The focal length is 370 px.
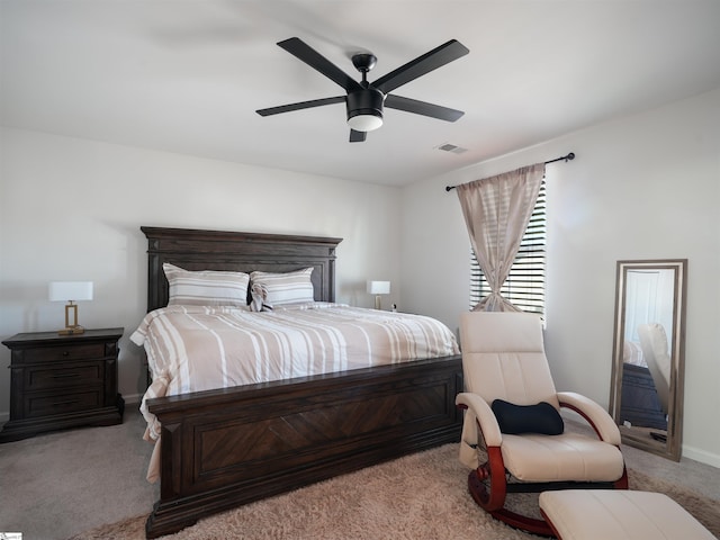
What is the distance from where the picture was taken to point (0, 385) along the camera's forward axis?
133 inches

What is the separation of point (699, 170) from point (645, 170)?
35 centimetres

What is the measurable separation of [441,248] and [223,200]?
2.82 metres

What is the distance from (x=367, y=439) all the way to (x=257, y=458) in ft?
2.47

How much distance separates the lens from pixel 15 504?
2.05 metres

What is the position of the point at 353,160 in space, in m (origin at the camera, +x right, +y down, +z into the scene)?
(-0.07, -1.30, 4.37)

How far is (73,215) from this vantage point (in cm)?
365

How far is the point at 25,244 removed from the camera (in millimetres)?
3459

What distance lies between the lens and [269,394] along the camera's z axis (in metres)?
2.12

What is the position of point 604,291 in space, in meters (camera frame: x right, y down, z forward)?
(2.15, 0.19, 3.24)

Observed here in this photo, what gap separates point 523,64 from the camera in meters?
2.35

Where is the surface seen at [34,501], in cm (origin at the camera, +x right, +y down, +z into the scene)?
(-186, 132, 210)

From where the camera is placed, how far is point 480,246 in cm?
418

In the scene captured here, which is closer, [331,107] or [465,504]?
[465,504]

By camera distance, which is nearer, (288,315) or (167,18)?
(167,18)

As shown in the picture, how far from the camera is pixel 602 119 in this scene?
318 centimetres

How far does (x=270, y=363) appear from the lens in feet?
7.29

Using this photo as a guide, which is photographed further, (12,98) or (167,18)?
(12,98)

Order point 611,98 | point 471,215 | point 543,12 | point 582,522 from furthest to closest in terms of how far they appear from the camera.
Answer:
point 471,215, point 611,98, point 543,12, point 582,522

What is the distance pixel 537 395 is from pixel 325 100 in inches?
90.6

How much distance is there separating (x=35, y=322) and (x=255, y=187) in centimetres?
259

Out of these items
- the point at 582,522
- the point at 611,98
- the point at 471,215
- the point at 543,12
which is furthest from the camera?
the point at 471,215

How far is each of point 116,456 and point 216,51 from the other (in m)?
2.85
